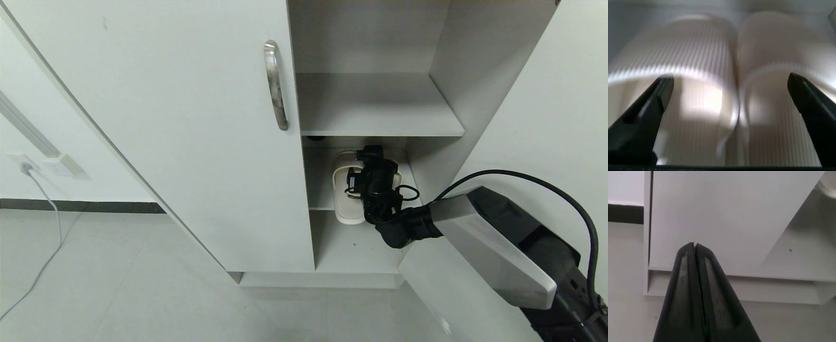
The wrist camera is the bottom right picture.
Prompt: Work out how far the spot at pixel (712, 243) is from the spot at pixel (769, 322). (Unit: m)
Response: 0.328 m

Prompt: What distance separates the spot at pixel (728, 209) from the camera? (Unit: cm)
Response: 42.6 cm

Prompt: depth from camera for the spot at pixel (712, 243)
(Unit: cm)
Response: 49.1 cm

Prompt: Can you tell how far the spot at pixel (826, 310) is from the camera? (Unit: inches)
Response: 30.6 in

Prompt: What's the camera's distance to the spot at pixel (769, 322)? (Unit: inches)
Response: 27.6 in

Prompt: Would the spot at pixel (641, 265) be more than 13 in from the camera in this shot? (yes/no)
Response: yes

